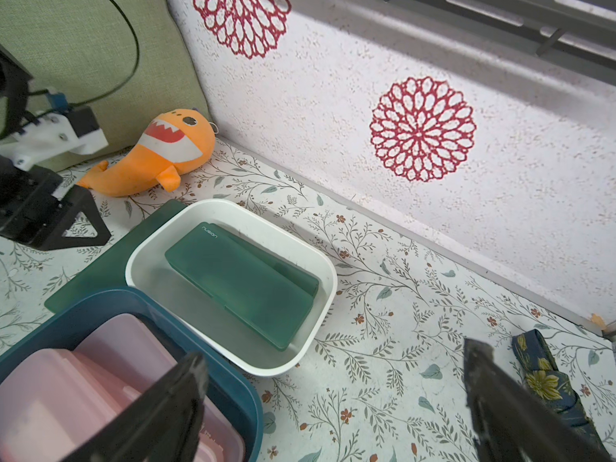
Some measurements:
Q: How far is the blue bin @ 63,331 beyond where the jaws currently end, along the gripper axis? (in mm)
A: 140
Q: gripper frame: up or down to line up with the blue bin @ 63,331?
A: down
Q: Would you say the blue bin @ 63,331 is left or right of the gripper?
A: left
